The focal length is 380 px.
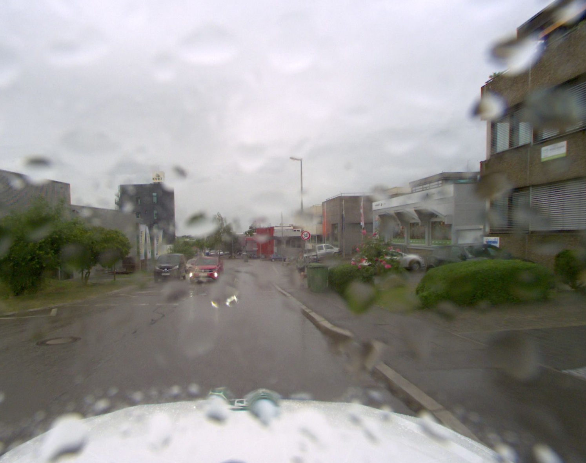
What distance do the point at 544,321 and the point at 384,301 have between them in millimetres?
3770

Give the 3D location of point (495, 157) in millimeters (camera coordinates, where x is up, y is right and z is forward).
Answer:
(2997, 8288, 17641)

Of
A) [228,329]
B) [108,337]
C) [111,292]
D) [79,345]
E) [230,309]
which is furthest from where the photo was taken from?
[111,292]

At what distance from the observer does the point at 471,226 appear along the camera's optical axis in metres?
25.3

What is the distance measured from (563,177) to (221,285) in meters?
14.3

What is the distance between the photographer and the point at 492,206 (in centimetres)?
1819

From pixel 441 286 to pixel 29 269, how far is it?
13504mm

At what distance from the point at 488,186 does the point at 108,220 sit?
40.2m

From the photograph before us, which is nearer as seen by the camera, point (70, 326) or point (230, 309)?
point (70, 326)

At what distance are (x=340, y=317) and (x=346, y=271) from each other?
5.46 m

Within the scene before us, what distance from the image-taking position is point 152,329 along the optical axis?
757 centimetres

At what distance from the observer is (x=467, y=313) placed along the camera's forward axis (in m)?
8.63

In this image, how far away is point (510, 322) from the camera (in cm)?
752

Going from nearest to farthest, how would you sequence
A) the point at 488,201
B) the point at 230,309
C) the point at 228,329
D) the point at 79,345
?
1. the point at 79,345
2. the point at 228,329
3. the point at 230,309
4. the point at 488,201

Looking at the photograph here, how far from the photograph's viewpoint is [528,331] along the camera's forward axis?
675 cm

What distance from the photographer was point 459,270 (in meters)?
10.1

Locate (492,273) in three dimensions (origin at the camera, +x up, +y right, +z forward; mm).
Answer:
(-1011, 4564, 9680)

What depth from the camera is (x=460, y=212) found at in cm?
2705

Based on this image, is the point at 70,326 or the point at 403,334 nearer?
the point at 403,334

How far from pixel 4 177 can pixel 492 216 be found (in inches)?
1300

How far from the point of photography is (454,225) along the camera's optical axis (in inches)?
1067

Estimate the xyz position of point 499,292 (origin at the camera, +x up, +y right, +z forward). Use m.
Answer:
(-1.45, 4.75, 9.71)

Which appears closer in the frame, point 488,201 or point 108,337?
point 108,337
